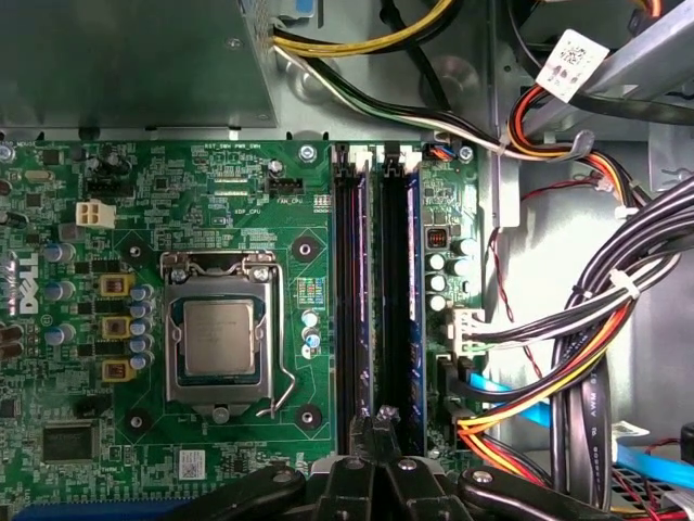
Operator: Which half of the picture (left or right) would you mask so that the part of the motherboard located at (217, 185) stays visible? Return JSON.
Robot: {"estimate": "right"}
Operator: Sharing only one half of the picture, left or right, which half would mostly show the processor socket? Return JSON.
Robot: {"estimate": "left"}
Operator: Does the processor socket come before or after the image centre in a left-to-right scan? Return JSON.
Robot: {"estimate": "before"}
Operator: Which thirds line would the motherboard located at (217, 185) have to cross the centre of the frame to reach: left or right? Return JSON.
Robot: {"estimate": "right"}
